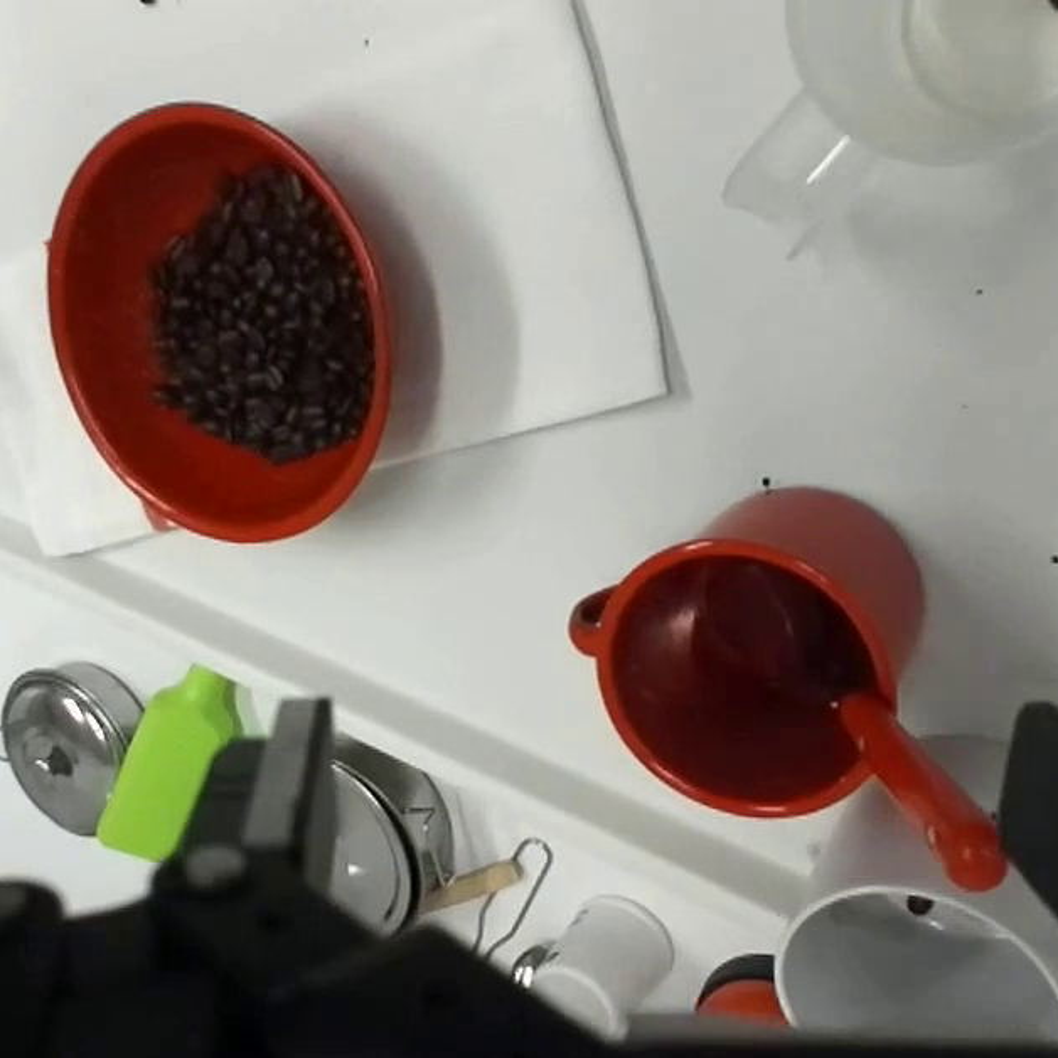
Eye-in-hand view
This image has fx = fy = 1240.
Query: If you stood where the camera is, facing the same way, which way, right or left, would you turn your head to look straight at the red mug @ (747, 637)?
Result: right
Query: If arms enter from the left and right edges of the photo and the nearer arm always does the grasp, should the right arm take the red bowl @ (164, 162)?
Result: no
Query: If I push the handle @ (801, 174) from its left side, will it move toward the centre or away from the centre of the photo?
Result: away from the centre
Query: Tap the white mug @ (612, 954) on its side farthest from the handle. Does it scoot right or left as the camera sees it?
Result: right
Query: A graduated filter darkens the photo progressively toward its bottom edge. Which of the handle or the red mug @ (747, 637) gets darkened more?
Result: the red mug
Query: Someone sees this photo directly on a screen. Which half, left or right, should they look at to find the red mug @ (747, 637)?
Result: right
